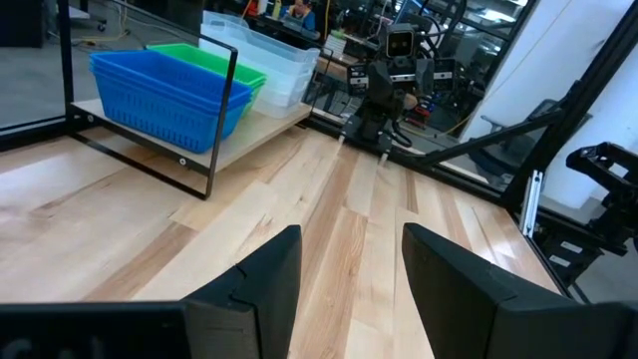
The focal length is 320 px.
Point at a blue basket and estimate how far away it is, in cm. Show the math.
Position in the image: (160, 93)
Edges: (91, 69), (217, 117)
Apparent size = √((217 - 91)² + (117 - 69)²) = 135 px
True size ≈ 14.7 cm
Depth = focal length · true size / apparent size = 320 · 14.7 / 135 = 34.8 cm
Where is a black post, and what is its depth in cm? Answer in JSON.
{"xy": [619, 46], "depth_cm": 59.5}
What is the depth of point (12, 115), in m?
1.911
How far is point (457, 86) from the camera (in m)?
0.569
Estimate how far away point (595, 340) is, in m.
0.039
